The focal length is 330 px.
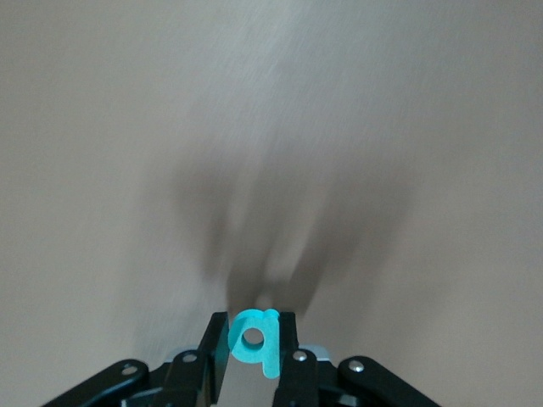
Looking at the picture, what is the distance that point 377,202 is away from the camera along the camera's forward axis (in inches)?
6.34

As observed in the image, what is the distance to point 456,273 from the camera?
16.8 cm

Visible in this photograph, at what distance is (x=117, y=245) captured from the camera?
0.531 ft

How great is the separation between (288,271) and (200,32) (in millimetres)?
120

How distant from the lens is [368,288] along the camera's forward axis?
0.551 ft

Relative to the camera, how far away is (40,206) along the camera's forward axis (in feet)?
0.519

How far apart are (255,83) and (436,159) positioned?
9.4 cm

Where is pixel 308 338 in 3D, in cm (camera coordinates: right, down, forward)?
(1.8, 6.9, 17.2)

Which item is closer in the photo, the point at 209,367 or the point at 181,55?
the point at 209,367

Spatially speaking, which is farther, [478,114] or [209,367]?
[478,114]

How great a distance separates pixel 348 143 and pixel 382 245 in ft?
0.176

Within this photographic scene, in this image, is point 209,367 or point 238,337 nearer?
point 209,367

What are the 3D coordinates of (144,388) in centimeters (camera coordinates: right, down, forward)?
(-4.3, 6.0, 10.7)

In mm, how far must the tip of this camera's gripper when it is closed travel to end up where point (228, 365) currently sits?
28

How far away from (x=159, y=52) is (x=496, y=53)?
15.6 cm

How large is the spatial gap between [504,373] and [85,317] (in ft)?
0.737

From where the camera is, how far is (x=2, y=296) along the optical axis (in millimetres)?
165

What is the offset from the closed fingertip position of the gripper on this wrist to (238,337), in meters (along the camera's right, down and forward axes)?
(-0.006, -0.004, -0.017)

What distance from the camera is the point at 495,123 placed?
15.6cm

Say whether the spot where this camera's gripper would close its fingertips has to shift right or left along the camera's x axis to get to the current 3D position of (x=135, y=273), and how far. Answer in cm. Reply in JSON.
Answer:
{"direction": "left", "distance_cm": 5.9}

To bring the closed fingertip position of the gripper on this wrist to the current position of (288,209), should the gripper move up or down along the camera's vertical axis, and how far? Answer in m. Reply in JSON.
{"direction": "up", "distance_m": 0.061}

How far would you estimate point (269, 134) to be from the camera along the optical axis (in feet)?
0.509

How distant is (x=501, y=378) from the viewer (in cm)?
17.8

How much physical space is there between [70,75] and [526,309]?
0.833 feet

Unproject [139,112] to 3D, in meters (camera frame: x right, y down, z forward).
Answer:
(-0.063, -0.044, 0.152)
